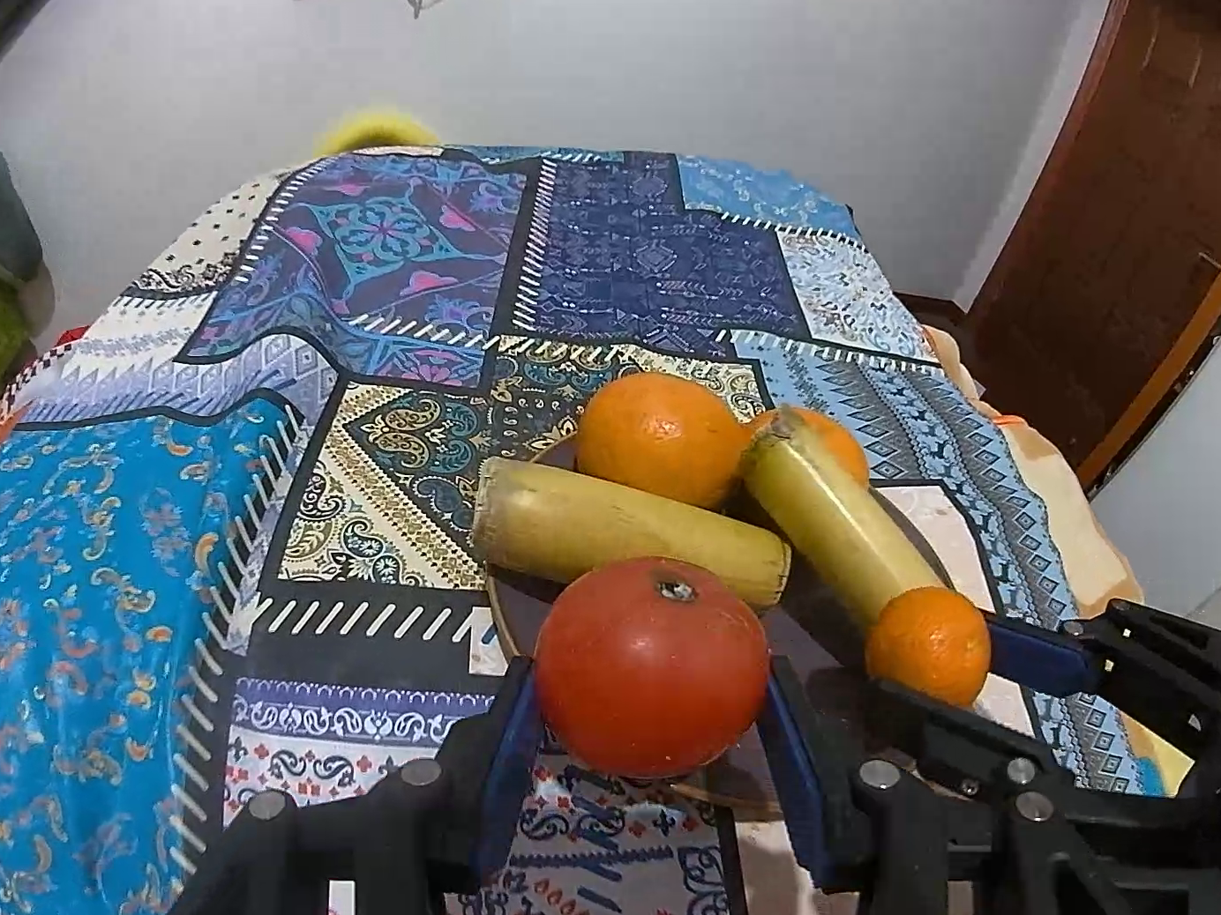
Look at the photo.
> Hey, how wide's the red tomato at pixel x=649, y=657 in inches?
1.8
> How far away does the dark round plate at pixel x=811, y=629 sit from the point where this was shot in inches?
8.1
